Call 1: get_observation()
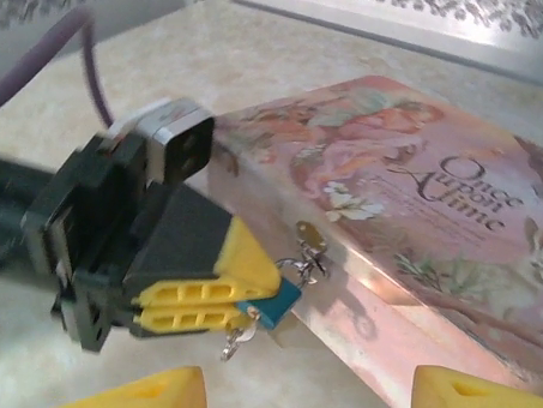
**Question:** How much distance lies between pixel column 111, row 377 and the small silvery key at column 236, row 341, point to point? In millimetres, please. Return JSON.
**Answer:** {"value_mm": 110}

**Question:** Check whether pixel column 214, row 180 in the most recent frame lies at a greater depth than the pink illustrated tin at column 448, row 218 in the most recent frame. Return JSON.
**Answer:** {"value": true}

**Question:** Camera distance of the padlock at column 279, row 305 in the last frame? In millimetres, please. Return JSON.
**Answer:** {"value_mm": 223}

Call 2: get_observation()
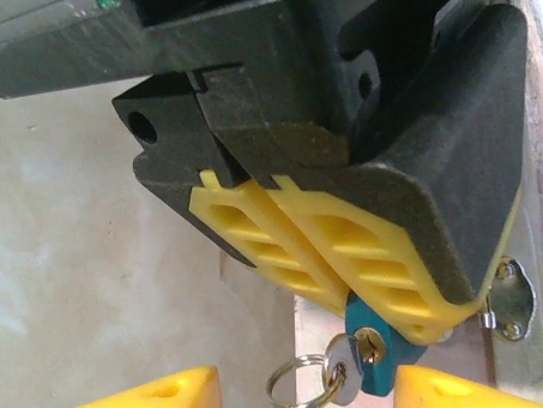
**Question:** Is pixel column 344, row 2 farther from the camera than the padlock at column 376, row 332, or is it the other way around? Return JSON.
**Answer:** {"value": "padlock at column 376, row 332"}

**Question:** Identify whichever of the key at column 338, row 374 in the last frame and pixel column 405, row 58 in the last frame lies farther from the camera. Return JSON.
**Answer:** {"value": "key at column 338, row 374 in the last frame"}

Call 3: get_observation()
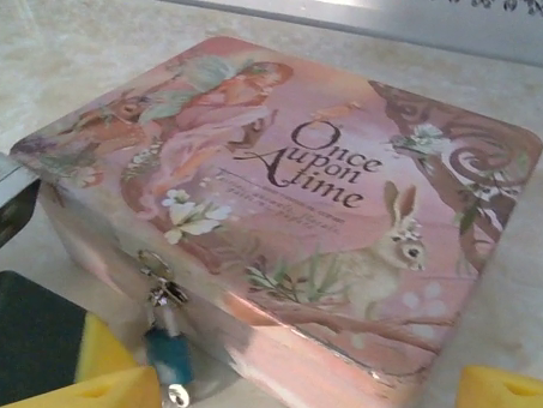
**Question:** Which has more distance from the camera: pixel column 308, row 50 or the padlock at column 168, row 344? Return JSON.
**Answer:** {"value": "pixel column 308, row 50"}

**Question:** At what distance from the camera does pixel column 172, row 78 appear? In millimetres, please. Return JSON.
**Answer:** {"value_mm": 313}

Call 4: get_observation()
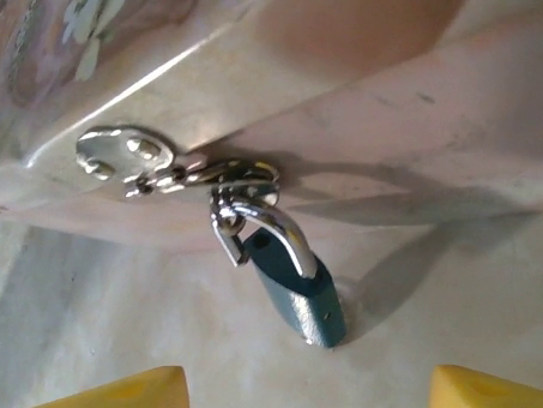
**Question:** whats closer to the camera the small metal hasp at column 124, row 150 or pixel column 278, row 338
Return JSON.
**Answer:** {"value": "small metal hasp at column 124, row 150"}

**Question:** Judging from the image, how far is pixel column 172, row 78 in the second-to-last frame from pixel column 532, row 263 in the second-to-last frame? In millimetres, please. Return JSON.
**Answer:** {"value_mm": 263}

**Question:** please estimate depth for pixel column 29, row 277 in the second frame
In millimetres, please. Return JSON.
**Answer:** {"value_mm": 148}

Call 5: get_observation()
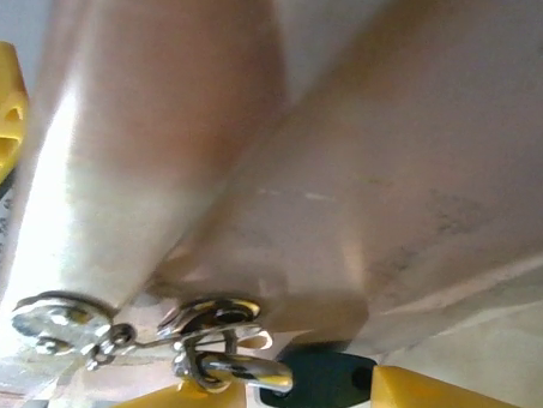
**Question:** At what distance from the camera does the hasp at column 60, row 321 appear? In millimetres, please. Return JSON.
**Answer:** {"value_mm": 64}

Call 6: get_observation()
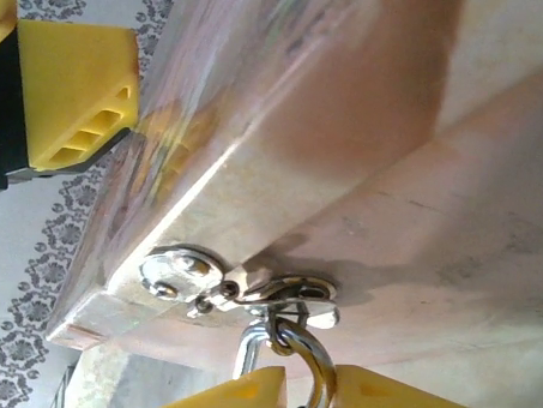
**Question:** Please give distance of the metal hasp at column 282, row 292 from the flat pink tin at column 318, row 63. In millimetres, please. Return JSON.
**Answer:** {"value_mm": 55}

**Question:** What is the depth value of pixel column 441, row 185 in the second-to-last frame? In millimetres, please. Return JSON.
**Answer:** {"value_mm": 53}

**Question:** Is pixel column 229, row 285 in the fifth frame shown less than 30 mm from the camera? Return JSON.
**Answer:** {"value": false}

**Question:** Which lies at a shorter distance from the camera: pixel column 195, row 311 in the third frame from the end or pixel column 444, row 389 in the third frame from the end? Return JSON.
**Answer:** {"value": "pixel column 444, row 389 in the third frame from the end"}

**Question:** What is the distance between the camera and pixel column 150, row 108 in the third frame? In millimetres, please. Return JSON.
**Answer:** {"value_mm": 288}

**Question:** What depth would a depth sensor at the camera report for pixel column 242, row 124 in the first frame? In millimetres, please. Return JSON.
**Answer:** {"value_mm": 310}

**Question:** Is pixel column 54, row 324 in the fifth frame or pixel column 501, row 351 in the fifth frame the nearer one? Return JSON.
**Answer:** {"value": "pixel column 54, row 324 in the fifth frame"}

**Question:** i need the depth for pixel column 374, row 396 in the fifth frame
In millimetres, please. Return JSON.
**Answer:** {"value_mm": 89}

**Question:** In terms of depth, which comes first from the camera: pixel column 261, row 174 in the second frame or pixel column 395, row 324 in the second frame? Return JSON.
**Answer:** {"value": "pixel column 261, row 174 in the second frame"}

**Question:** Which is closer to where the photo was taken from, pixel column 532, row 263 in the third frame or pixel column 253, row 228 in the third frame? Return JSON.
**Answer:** {"value": "pixel column 253, row 228 in the third frame"}

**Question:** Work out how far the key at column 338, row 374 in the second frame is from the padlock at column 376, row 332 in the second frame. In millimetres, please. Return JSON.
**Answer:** {"value_mm": 12}

